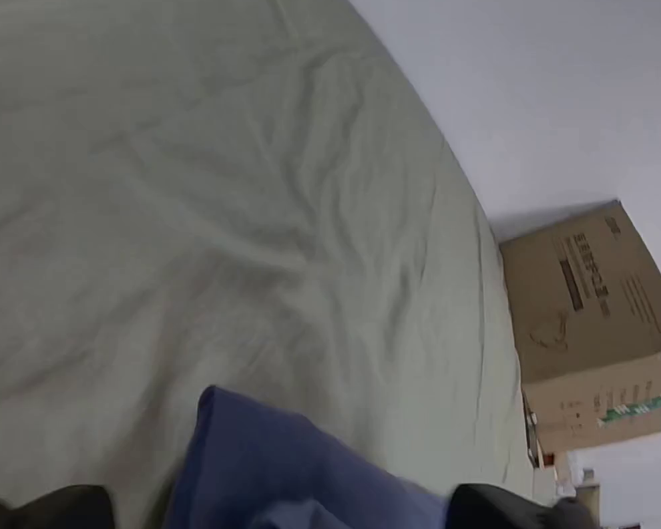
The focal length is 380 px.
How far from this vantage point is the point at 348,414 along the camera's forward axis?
0.234m

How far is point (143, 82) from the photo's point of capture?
7.49 inches

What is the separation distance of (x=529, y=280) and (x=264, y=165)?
113.8 centimetres

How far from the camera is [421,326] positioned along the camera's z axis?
39.2 centimetres

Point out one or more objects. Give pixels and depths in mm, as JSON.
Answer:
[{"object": "cardboard box", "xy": [591, 335], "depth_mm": 885}]

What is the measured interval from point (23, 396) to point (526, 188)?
1380mm

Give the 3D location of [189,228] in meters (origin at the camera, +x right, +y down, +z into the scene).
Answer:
(-0.070, -0.019, 0.181)

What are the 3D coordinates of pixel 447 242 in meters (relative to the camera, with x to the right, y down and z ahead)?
(0.194, -0.040, 0.616)

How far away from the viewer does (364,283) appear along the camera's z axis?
31.2 cm

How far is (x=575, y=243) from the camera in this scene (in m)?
1.130

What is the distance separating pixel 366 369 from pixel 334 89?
13.35 inches

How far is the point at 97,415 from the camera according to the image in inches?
4.32

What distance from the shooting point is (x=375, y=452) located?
246mm

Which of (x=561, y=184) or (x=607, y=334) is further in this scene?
(x=561, y=184)

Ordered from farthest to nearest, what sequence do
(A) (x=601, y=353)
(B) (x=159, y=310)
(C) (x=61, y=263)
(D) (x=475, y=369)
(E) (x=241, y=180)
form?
1. (A) (x=601, y=353)
2. (D) (x=475, y=369)
3. (E) (x=241, y=180)
4. (B) (x=159, y=310)
5. (C) (x=61, y=263)

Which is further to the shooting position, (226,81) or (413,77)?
(413,77)

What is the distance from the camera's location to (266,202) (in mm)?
241

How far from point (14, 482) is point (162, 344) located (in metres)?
0.081
